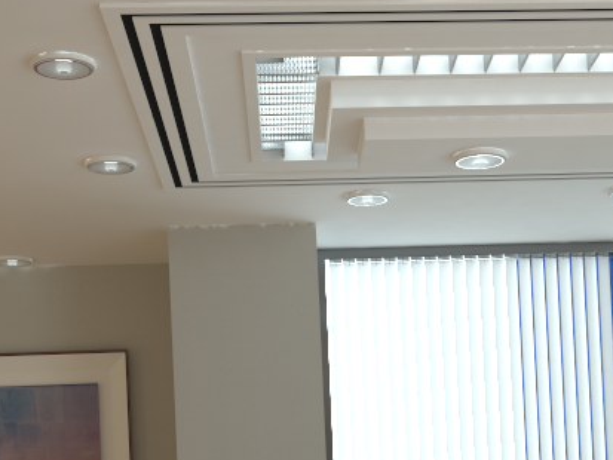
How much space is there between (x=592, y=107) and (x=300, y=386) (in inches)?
101

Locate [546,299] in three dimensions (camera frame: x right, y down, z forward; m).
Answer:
(1.45, 0.41, 7.93)

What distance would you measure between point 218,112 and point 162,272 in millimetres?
2846

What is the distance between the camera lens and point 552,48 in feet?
15.7

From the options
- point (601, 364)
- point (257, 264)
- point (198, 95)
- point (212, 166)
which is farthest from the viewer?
point (601, 364)

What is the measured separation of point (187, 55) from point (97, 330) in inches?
141

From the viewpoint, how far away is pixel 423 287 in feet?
26.1

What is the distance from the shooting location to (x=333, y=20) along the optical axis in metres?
4.49

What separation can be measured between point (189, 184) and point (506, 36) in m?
2.13

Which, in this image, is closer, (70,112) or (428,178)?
(70,112)

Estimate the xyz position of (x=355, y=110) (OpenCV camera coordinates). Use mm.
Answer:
(188, -436, 5107)

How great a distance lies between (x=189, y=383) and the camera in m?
7.03

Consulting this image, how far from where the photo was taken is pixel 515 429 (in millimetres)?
7753

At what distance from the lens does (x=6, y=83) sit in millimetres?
5041

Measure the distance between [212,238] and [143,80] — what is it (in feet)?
7.44

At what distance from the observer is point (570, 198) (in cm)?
689

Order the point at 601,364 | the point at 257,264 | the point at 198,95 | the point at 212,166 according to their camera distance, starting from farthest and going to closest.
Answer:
the point at 601,364 → the point at 257,264 → the point at 212,166 → the point at 198,95

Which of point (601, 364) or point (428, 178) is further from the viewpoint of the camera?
point (601, 364)

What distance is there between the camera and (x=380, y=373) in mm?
7825

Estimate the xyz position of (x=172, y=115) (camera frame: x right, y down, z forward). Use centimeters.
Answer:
(-52, -43, 538)

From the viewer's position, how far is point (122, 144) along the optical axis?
228 inches

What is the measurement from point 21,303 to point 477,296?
2.74 meters

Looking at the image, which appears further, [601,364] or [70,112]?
[601,364]
